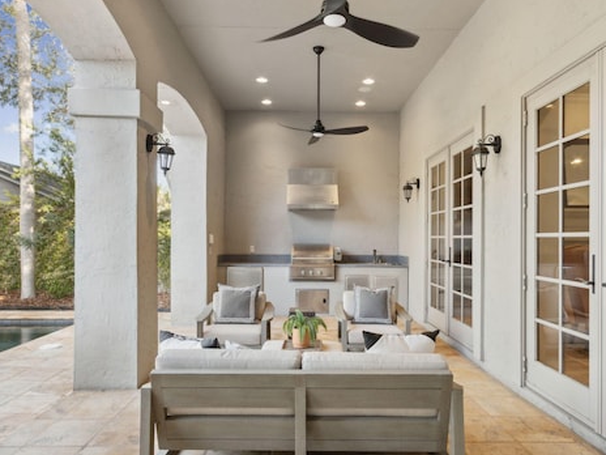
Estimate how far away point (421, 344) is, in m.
2.240
